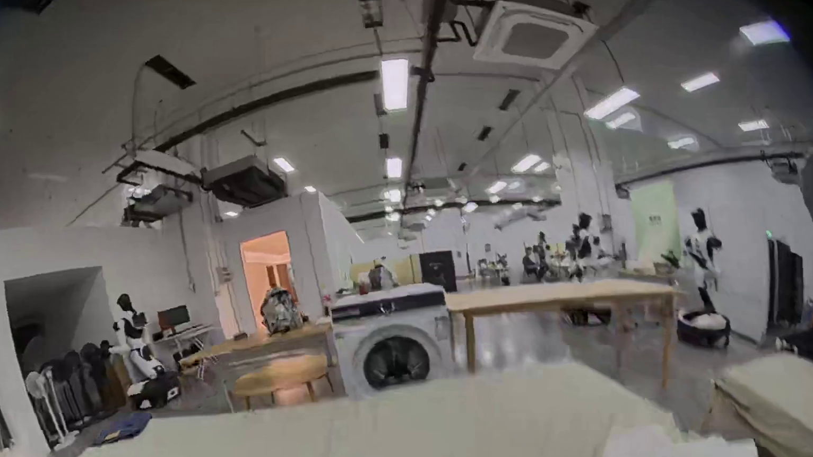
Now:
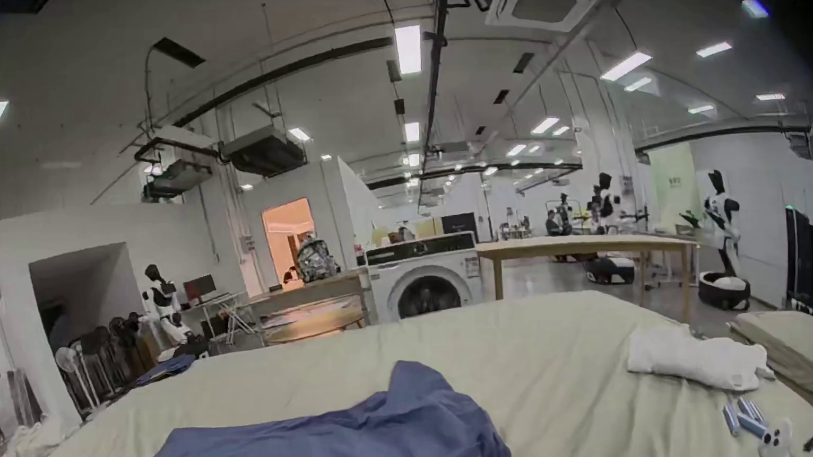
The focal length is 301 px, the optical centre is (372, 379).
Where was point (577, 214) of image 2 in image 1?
[554, 252]
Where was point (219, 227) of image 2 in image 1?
[197, 256]
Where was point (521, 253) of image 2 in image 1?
[494, 309]
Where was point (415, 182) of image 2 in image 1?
[395, 216]
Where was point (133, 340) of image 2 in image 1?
[103, 369]
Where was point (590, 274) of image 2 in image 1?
[566, 315]
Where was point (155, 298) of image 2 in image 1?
[126, 330]
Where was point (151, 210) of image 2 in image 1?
[130, 235]
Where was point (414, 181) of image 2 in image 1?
[394, 215]
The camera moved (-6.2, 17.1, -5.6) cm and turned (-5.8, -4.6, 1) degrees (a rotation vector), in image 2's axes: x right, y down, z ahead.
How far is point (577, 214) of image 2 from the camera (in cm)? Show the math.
Same point in image 1: (554, 252)
Lens distortion: too large to triangulate
Estimated depth ≈ 478.3 cm
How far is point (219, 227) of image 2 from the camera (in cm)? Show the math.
Same point in image 1: (197, 256)
Lens distortion: too large to triangulate
Estimated depth ≈ 539.0 cm
